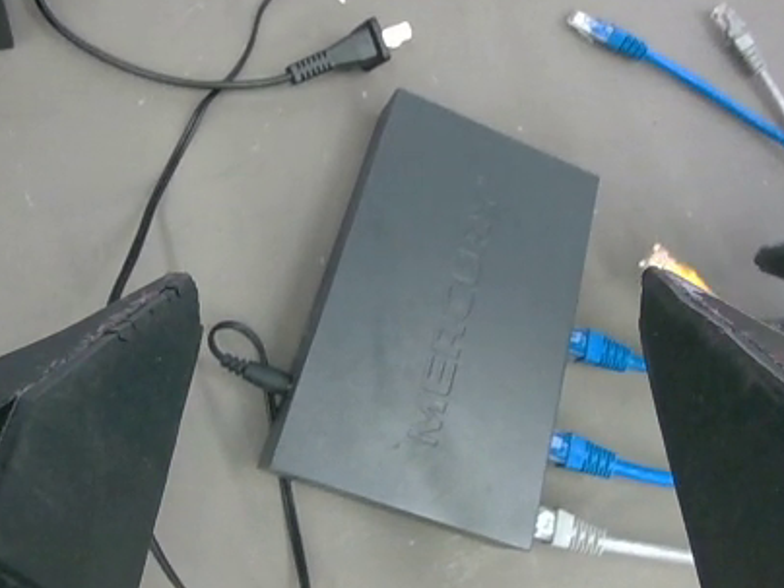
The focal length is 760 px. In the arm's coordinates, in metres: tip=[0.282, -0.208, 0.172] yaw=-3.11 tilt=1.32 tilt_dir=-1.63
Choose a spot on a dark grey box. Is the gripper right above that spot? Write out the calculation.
Dark grey box: pixel (422, 410)
Going straight down, the gripper lands at: (295, 399)
Error right in the image ≈ 0.046 m
Error up in the image ≈ -0.001 m
Image right, in the arm's axes = (cos(yaw), sin(yaw)) = (cos(-3.11), sin(-3.11)) = (-1.000, -0.032)
Image up, in the arm's axes = (-sin(yaw), cos(yaw)) = (0.032, -1.000)
Move = error right · image right + error up · image up = 0.046 · (-1.000, -0.032) + (-0.001) · (0.032, -1.000) = (-0.046, 0.000) m
Target = tip + move = (0.282, -0.208) + (-0.046, 0.000) = (0.236, -0.208) m
Distance to move = √((-0.046)² + 0.000²) = 0.046 m
Lined up (within 0.02 m)? 0.046 ≥ 0.02, so no
